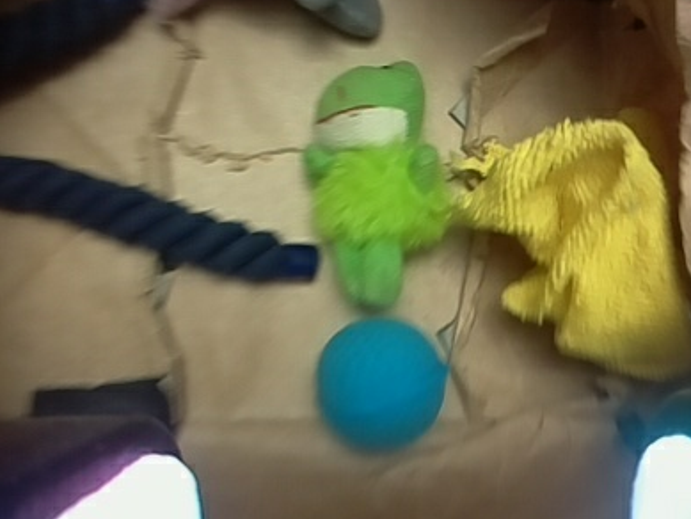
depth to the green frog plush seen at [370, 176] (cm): 18.0
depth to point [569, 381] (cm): 20.3
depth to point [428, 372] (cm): 17.7
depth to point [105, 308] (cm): 20.7
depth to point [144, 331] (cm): 20.6
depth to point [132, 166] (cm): 20.9
